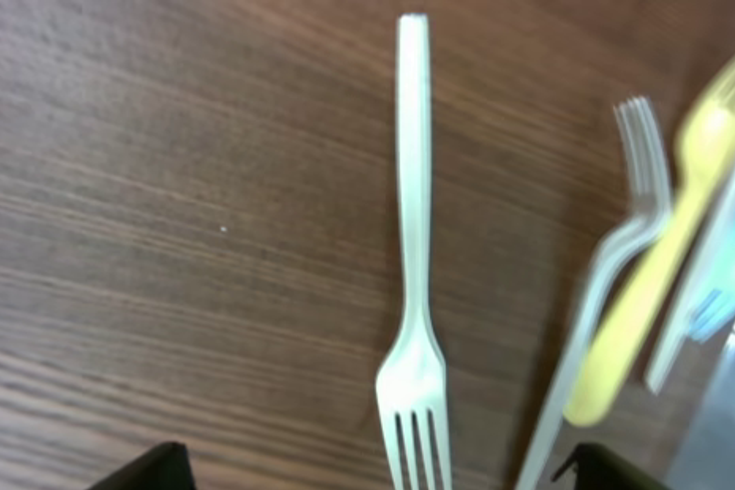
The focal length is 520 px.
Q1. If this image were spun half a turn, would the gripper appear left of the yellow fork near x=727, y=108?
A1. no

Q2. To shift a zoomed-in viewing window from the yellow fork near x=727, y=108 over to the white fork near x=411, y=372, would the window move left or right?
A2. left

